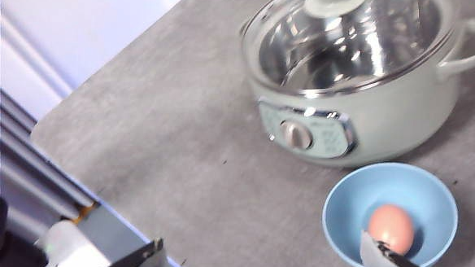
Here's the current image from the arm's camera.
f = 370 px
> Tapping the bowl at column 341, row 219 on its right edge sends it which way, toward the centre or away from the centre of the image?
toward the centre
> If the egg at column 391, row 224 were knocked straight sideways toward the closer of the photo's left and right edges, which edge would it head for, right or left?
right
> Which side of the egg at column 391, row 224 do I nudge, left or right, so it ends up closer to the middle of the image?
right
